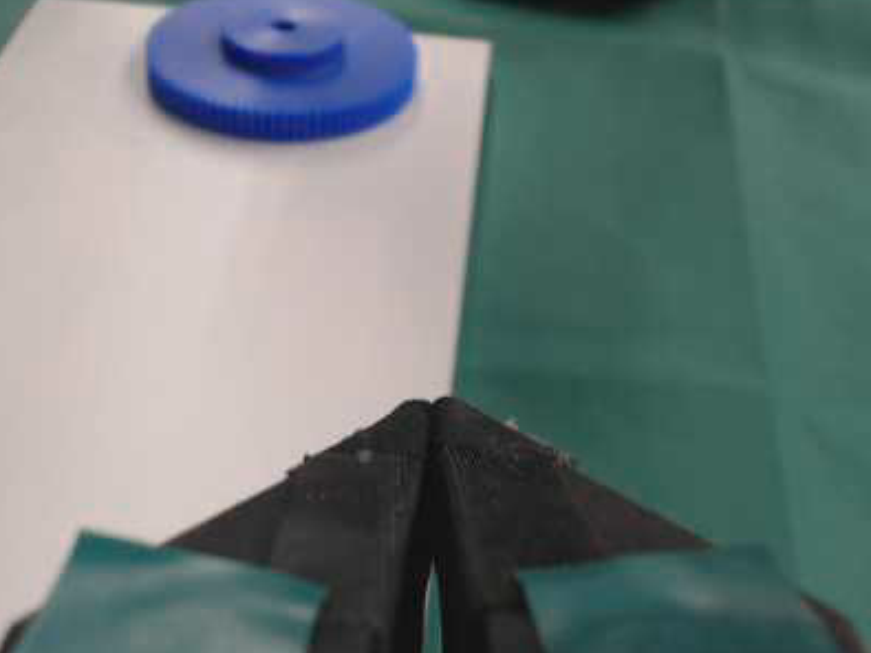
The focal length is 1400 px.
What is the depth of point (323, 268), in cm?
53.0
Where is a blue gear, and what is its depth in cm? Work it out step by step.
Pixel: (259, 65)
Edge pixels: (148, 63), (415, 63)
Span in pixels = 415 - 148 = 267 px
Physical span ~ 11.9 cm
Distance = focal length * physical span / span in pixels = 1400 * 11.9 / 267 = 62.4 cm
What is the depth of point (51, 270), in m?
0.52
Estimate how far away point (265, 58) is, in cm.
61.3
